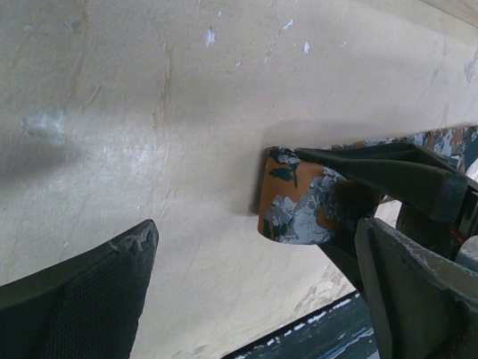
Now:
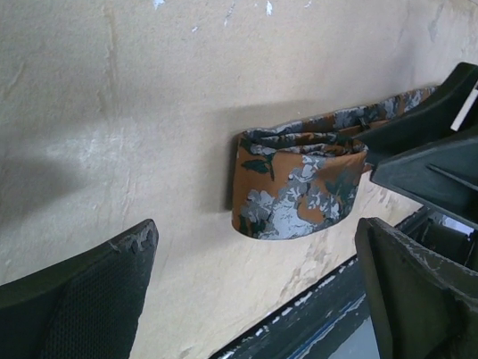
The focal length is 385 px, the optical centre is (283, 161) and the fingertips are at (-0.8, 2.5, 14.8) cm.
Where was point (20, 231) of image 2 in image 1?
[79, 220]
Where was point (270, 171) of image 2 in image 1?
[294, 178]
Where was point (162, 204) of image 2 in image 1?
[195, 210]
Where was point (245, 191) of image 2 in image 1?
[271, 197]
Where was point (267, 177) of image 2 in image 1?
[291, 184]
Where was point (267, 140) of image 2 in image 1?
[294, 154]
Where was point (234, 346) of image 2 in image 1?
[246, 352]
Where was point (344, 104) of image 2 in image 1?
[374, 135]
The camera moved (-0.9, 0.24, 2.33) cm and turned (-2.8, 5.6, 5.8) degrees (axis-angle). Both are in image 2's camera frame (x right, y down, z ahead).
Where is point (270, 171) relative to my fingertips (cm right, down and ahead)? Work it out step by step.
In image 1: (294, 178)
Lens distortion: too large to triangulate
Depth ≈ 20.3 cm
Right of the camera = (x − centre x) × depth ÷ focal length = (270 − 283) × 20.3 ÷ 385 = -0.7 cm
Down from the camera = (y − centre y) × depth ÷ focal length = (171 − 161) × 20.3 ÷ 385 = 0.5 cm
Offset = (right, down, depth) − fingertips = (-0.7, 0.5, 20.3) − (-0.8, 2.5, 14.8) = (0.1, -2.0, 5.5) cm
Is that point where the fingertips would close? no
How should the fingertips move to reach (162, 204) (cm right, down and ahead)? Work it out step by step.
In image 1: (195, 210)
Lens distortion: small
Without the rotation = (195, 210) rotated by (2.8, -5.6, -5.8) degrees = (160, 203)
Shift in x = 160 − 162 = -2 px, too small to triangulate
Depth ≈ 19.5 cm
Right of the camera = (x − centre x) × depth ÷ focal length = (162 − 283) × 19.5 ÷ 385 = -6.1 cm
Down from the camera = (y − centre y) × depth ÷ focal length = (204 − 161) × 19.5 ÷ 385 = 2.2 cm
Offset = (right, down, depth) − fingertips = (-6.1, 2.2, 19.5) − (-0.8, 2.5, 14.8) = (-5.3, -0.3, 4.7) cm
Is that point where the fingertips would close? no
